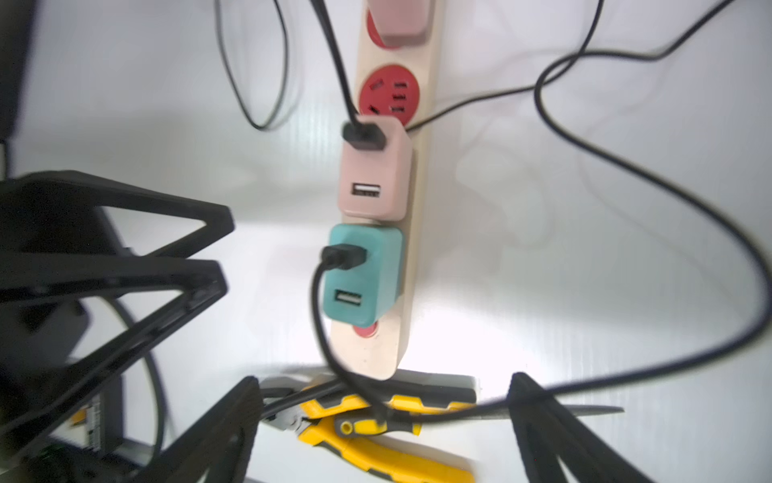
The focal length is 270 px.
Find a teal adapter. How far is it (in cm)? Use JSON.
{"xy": [363, 289], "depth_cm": 11.7}
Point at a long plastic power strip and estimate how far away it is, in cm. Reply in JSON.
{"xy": [371, 356], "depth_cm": 16.5}
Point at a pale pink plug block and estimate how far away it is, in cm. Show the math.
Location: (400, 17)
Opposite edges: (374, 23), (429, 23)
Size in pixels = 429 - 374 = 55 px
True size: about 2.9 cm
Distance from the camera = focal length * true size / size in pixels = 270 * 2.9 / 55 = 14.2 cm
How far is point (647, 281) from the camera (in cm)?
15.4
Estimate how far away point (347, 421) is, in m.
0.191
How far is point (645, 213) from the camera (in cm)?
15.4
